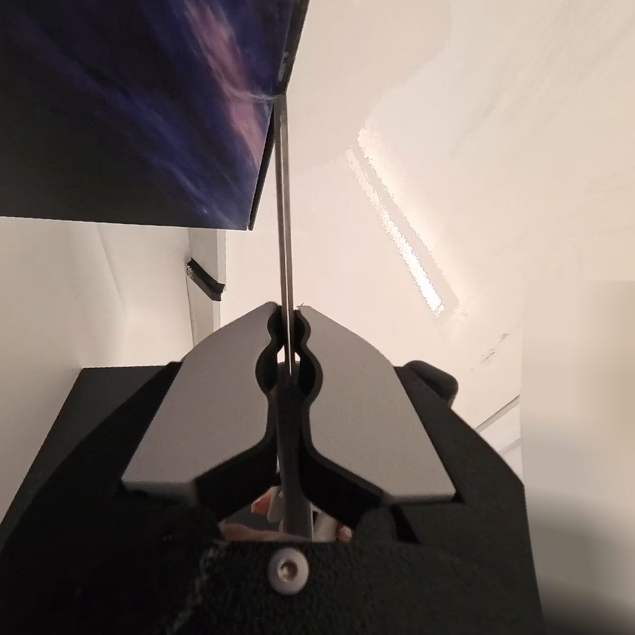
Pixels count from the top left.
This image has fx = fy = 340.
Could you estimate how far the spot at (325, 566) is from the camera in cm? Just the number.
4.8

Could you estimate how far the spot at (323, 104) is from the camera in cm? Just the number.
49.2

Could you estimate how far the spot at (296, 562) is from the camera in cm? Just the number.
4.9

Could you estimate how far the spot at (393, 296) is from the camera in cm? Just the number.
80.9

